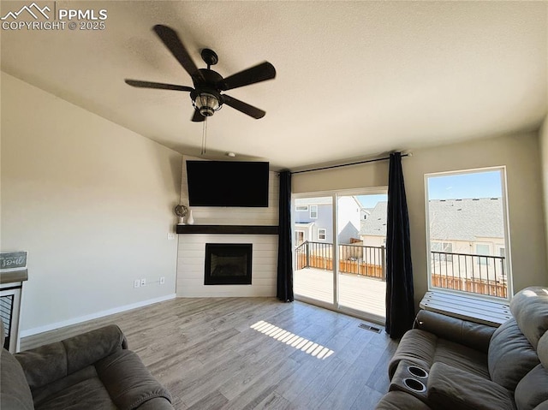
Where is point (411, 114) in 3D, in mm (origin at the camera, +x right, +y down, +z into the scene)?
(1406, -928, 2215)

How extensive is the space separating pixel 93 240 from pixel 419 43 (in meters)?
4.25

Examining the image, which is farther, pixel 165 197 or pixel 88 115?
pixel 165 197

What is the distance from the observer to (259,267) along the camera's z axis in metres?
4.28

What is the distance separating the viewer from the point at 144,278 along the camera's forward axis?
3629mm

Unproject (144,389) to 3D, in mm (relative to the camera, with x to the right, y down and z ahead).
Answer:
(-758, 1075, 1265)

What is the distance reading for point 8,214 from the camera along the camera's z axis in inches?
98.6

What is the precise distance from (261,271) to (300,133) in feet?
8.92

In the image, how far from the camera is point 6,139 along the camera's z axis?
2.49m

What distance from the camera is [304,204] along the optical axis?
4.30 metres

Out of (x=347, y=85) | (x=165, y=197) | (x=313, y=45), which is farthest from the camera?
(x=165, y=197)

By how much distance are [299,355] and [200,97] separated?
8.91ft

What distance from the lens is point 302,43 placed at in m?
1.55

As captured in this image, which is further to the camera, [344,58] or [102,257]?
[102,257]

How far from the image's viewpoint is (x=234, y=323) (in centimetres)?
309

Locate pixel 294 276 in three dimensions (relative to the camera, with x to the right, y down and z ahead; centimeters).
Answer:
(40, 142, 429)

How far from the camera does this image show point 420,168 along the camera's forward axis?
2988mm

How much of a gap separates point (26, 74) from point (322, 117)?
3.30 meters

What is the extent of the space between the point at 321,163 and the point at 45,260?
420 cm

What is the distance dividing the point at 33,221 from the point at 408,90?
14.3ft

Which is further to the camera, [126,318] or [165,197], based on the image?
[165,197]

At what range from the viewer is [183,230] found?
4.08m

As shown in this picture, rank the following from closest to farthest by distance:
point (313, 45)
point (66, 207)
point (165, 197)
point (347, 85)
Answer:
point (313, 45) < point (347, 85) < point (66, 207) < point (165, 197)
